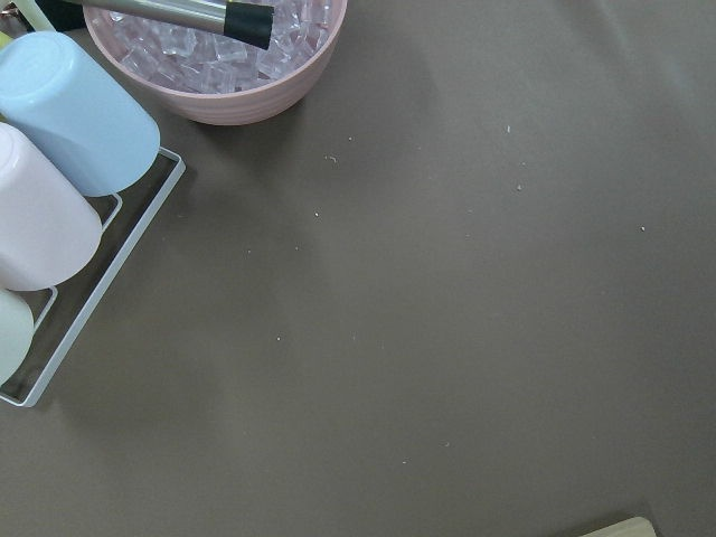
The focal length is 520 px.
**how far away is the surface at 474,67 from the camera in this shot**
I'd estimate 50.0 cm.

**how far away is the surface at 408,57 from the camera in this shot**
I'd estimate 49.9 cm.

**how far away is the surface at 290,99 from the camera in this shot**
I'd estimate 41.5 cm.

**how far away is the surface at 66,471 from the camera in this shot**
I'd estimate 37.5 cm.

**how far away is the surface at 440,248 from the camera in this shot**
I'd estimate 44.3 cm.

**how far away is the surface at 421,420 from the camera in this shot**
I'd estimate 40.0 cm.

